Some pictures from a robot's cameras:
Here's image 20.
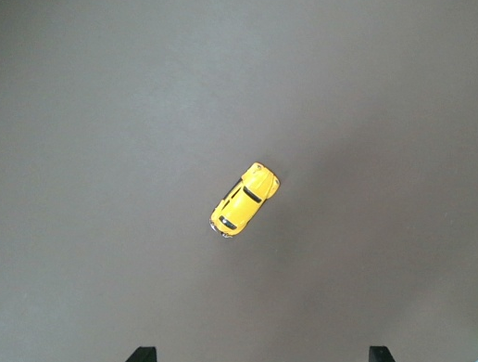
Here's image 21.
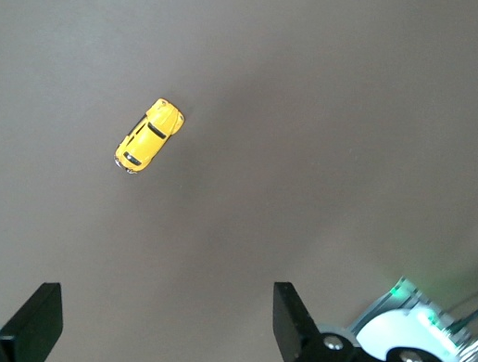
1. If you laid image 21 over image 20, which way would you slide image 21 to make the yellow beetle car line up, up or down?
Down.
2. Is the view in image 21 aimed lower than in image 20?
Yes.
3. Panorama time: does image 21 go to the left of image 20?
No.
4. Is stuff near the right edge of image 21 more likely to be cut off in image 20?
Yes.
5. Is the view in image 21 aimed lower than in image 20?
Yes.
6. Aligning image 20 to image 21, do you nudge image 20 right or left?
Left.
